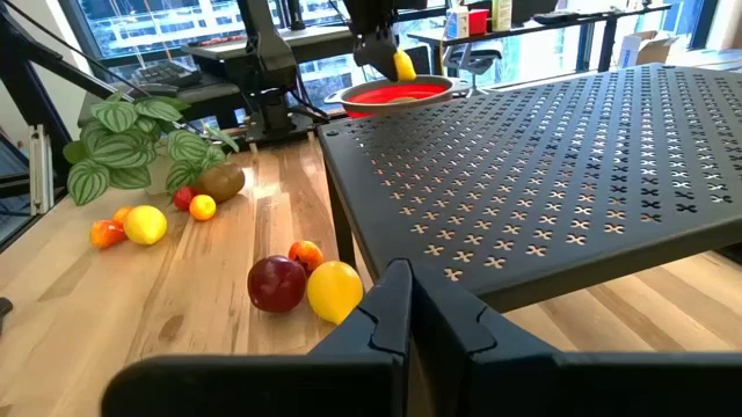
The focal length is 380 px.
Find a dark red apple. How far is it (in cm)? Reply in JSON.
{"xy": [276, 277], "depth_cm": 30.0}
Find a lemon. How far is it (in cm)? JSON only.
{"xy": [145, 224], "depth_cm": 44.4}
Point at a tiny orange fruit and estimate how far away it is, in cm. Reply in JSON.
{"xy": [202, 207], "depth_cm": 48.8}
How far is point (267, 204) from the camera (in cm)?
51.9
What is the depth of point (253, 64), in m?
0.639
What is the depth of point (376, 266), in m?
0.139
